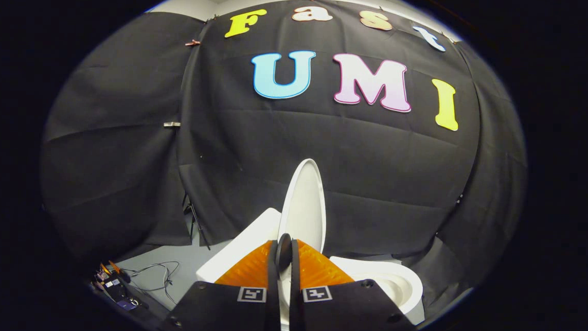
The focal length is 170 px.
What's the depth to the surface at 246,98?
0.826 m
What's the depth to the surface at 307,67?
0.695 m
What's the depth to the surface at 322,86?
0.716 m
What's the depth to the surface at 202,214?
1.103 m
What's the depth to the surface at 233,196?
1.119 m
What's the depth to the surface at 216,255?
0.316 m
